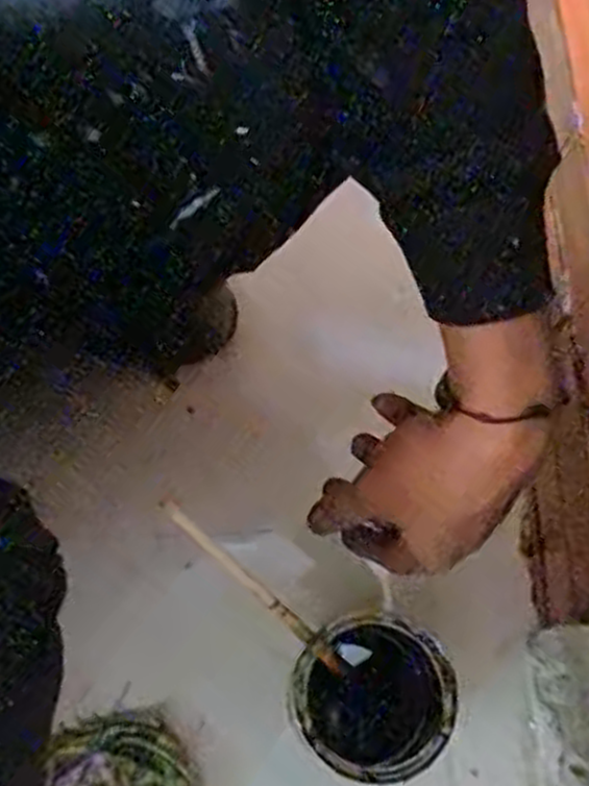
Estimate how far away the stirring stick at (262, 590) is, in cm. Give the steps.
Opposite edges: (165, 501), (345, 673)
Real size: about 13.9 cm
Size in the image = sqrt((345 - 165)^2 + (673 - 501)^2) = 249 px
Focal length: about 820 px
Depth = focal length * real size / size in the image = 820 * 13.9 / 249 = 45.8 cm
